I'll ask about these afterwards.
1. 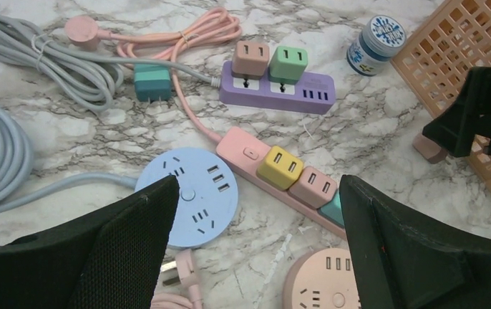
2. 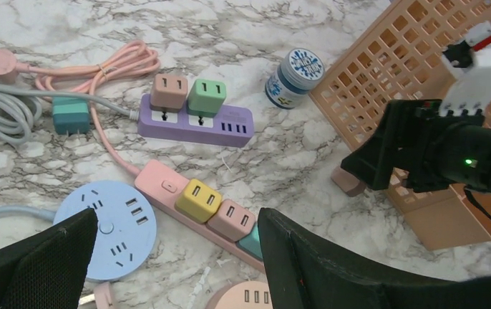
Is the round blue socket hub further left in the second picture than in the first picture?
Yes.

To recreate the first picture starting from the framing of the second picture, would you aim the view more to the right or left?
Left.

